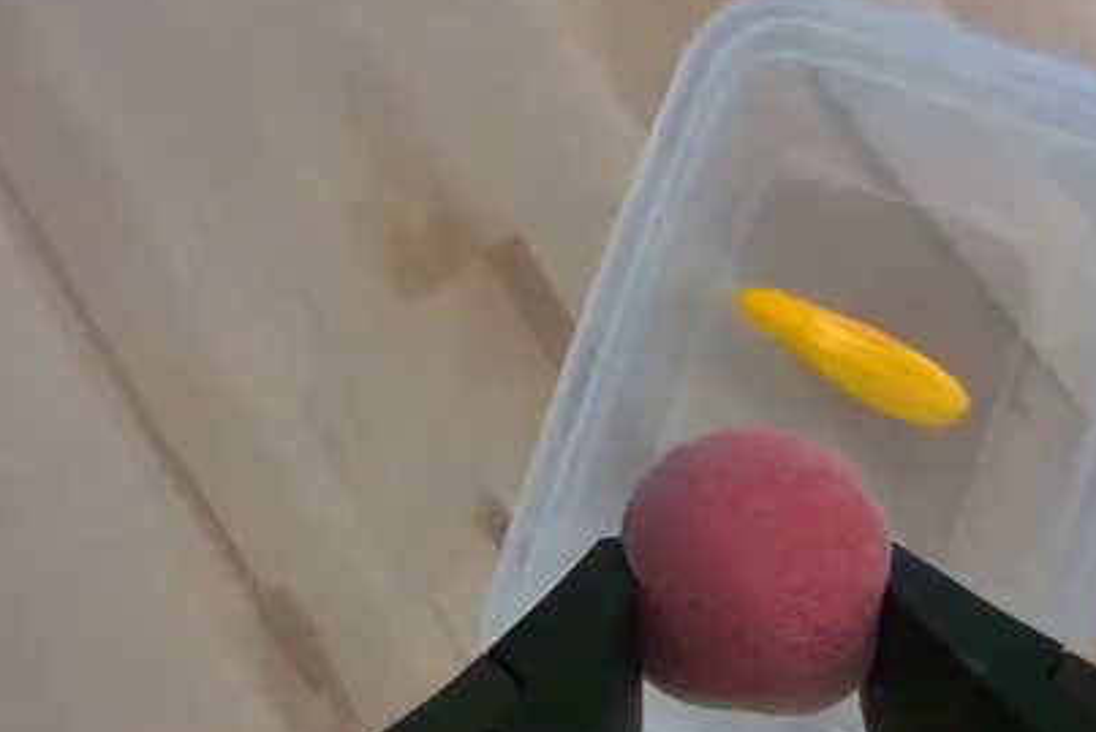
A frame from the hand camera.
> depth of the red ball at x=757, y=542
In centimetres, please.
8.8 centimetres.
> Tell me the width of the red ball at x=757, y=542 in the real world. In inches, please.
1.0 inches.
